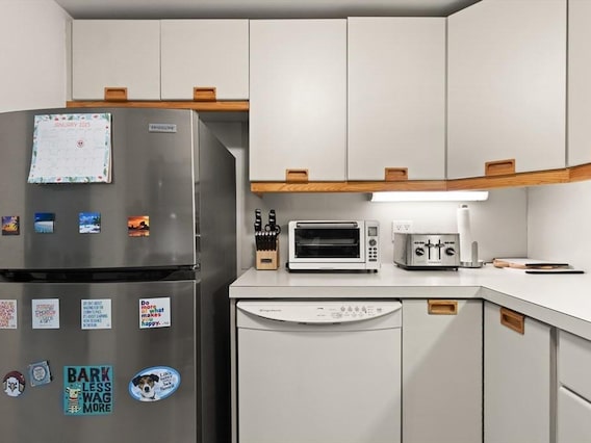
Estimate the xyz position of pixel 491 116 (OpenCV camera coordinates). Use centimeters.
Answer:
(90, -48, 168)

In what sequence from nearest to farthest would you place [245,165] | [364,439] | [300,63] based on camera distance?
[364,439] < [300,63] < [245,165]

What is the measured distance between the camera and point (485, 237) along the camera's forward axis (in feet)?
7.08

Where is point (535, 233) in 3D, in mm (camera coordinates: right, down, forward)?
(1380, 69, 2095)

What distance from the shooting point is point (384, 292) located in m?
1.44

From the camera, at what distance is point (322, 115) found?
5.94 ft

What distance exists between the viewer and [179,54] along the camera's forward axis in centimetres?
178

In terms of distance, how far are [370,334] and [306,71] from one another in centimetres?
128

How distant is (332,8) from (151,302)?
1.63m

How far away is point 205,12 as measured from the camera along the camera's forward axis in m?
1.85

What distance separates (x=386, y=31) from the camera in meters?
1.80

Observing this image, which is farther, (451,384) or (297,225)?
(297,225)

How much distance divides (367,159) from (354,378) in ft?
3.33

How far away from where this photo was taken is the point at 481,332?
56.8 inches

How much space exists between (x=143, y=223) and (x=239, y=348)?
624 millimetres

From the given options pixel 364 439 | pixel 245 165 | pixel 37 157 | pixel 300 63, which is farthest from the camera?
pixel 245 165

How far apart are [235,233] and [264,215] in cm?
21

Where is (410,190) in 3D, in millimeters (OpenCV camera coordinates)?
(582, -156, 1837)

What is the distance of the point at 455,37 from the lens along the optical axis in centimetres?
177

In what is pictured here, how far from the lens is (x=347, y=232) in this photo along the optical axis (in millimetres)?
1834

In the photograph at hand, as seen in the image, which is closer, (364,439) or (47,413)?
(47,413)

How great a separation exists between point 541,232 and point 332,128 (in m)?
1.32

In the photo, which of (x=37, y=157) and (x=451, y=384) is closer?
(x=37, y=157)
